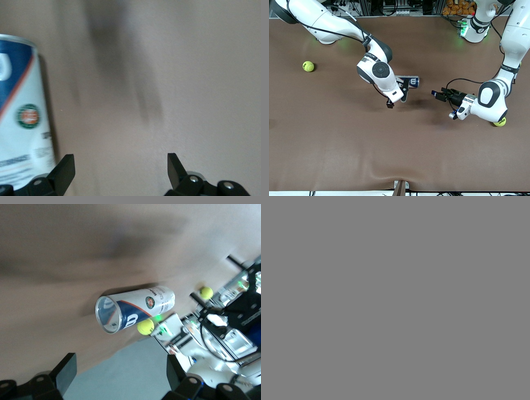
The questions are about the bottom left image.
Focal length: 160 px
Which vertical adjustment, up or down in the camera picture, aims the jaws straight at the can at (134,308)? up
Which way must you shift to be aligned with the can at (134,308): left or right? right
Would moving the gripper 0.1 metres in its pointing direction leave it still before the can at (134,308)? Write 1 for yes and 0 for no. 1
